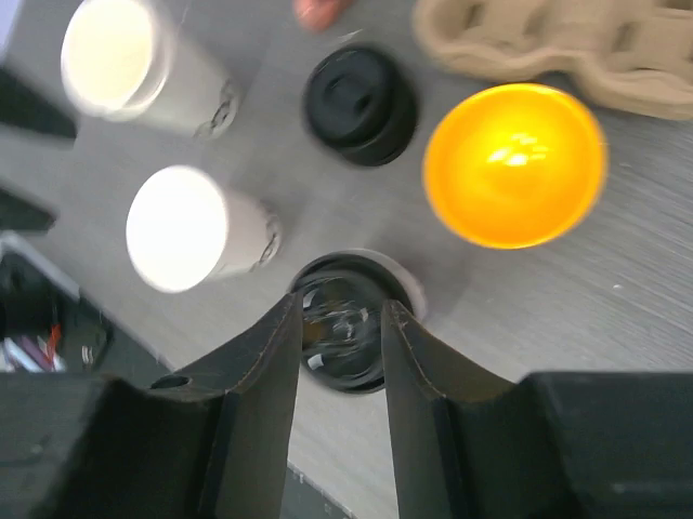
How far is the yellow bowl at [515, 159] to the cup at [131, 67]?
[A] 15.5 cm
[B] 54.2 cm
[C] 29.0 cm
[C]
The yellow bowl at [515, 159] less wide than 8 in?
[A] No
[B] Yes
[B]
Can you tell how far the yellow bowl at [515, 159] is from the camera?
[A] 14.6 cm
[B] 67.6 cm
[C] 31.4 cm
[C]
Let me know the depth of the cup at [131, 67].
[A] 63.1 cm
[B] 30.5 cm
[B]
